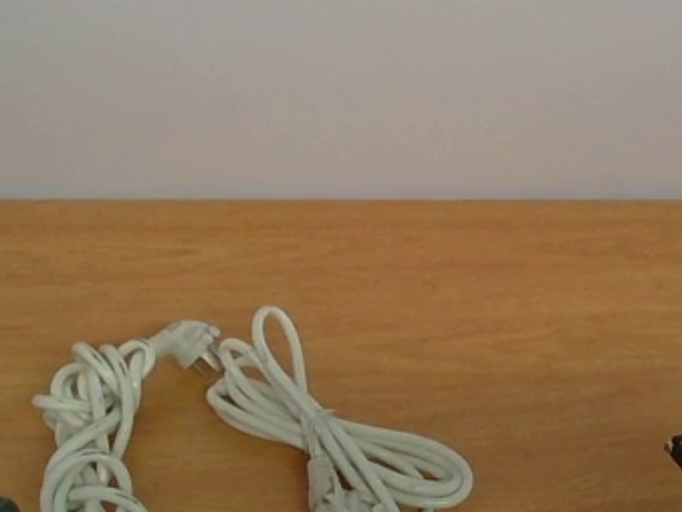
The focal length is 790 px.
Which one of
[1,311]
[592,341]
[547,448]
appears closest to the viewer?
[547,448]

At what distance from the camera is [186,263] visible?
61.1 cm

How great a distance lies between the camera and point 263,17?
575 mm

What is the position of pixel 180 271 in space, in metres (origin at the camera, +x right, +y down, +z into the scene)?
(-0.120, 0.012, 0.604)

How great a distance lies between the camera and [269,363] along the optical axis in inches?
18.88

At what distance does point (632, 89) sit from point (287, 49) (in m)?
0.297

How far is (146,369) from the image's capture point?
48.2 centimetres

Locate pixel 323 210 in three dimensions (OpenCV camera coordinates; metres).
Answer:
(-0.014, -0.039, 0.678)

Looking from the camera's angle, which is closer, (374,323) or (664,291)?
(374,323)

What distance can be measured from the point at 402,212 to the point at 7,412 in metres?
0.349

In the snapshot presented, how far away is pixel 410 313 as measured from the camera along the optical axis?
0.595m

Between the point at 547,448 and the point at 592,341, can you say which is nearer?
the point at 547,448

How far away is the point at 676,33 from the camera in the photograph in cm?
63.0

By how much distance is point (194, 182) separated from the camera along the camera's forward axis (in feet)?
2.191

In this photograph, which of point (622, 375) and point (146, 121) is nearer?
point (622, 375)

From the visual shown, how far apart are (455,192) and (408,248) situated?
9.4cm

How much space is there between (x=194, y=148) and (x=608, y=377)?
14.45 inches

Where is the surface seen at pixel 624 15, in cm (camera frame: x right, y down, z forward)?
(22.5, -19.1, 61.2)

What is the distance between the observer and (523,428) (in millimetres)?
522

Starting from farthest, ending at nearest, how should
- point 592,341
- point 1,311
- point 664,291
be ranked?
1. point 664,291
2. point 592,341
3. point 1,311

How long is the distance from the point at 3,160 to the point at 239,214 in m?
0.185

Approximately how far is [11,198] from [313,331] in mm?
277

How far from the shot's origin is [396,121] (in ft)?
2.142
